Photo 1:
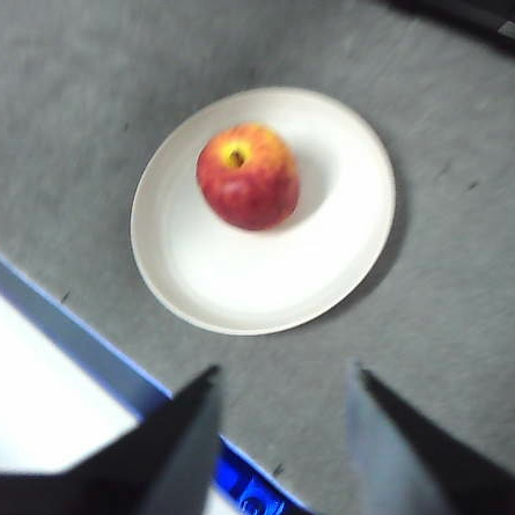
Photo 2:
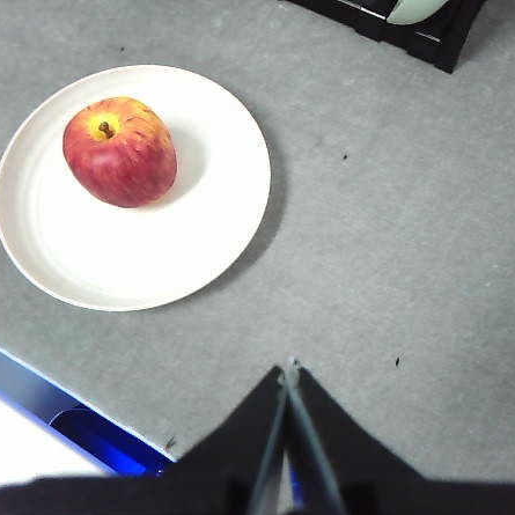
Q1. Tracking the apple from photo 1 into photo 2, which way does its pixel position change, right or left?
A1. Left

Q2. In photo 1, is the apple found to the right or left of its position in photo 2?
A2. Right

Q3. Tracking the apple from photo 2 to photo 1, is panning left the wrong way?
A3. Yes

